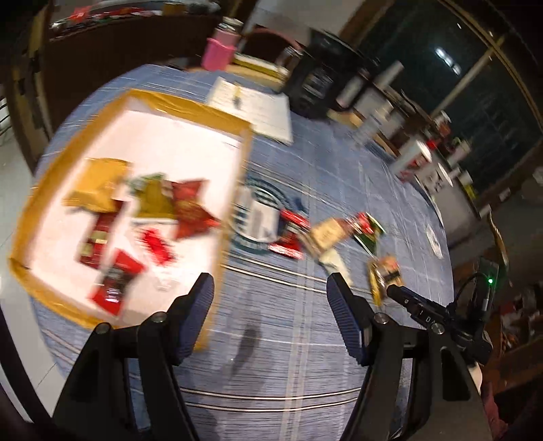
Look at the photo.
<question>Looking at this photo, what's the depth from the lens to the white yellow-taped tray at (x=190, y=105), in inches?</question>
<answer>roughly 10.9 in</answer>
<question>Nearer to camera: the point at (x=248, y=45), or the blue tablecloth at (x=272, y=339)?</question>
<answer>the blue tablecloth at (x=272, y=339)</answer>
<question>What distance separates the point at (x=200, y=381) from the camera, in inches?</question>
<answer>roughly 5.9 in</answer>
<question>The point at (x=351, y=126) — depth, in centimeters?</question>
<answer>roughly 59.4 cm</answer>
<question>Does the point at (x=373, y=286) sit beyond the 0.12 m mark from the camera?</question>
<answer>yes</answer>
